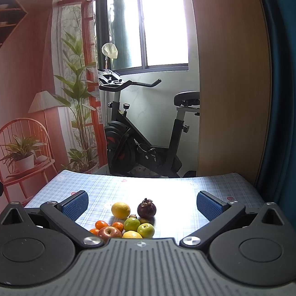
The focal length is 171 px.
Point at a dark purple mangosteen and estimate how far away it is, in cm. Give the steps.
Location: (146, 209)
Edge pixels: (142, 218), (152, 200)
Size in pixels = sqrt((152 - 142)**2 + (218 - 200)**2) = 21 px
Physical size ~ 6.0 cm
Depth = focal length * physical size / size in pixels = 171 * 6.0 / 21 = 48.9 cm
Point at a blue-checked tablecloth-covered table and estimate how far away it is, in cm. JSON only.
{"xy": [222, 189], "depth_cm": 59.6}
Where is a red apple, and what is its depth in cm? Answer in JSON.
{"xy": [110, 232], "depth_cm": 40.3}
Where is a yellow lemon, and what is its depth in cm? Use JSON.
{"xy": [120, 210], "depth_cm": 49.0}
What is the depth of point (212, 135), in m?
0.705
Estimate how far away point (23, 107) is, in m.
0.822
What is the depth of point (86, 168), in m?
1.309
